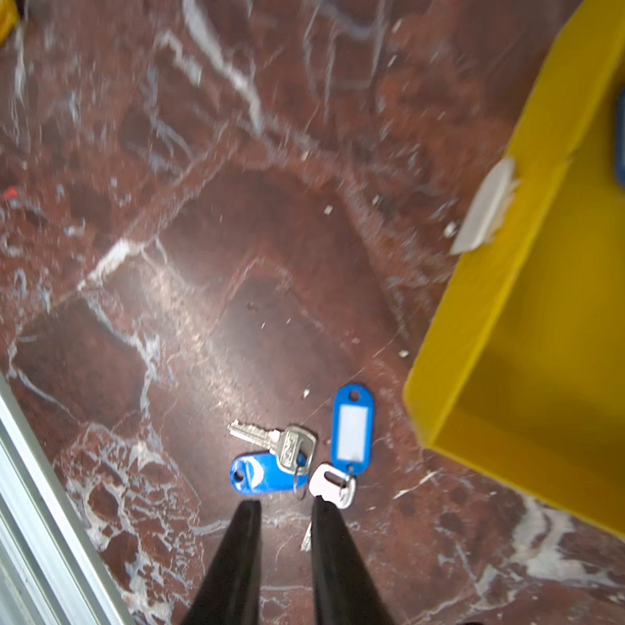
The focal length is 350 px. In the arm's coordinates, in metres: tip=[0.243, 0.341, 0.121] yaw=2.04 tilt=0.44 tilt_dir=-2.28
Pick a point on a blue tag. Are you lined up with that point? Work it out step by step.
Blue tag: pixel (353, 402)
Going straight down, the gripper lands at: (320, 397)
Offset right in the picture ~ 0.018 m
Offset up in the picture ~ -0.001 m
Picture right, in the arm's axes = (cos(yaw), sin(yaw)) = (cos(2.04), sin(2.04)) = (-0.452, 0.892)
Picture up, in the arm's axes = (-sin(yaw), cos(yaw)) = (-0.892, -0.452)
Move = offset right * picture right + offset up * picture up = 0.018 * (-0.452, 0.892) + (-0.001) * (-0.892, -0.452) = (-0.007, 0.017) m
Target = tip + move = (0.243, 0.341) + (-0.007, 0.017) = (0.236, 0.358) m
Length of the move = sqrt((-0.007)**2 + 0.017**2) = 0.018 m
Lined up (within 0.02 m)? 0.018 < 0.02, so yes
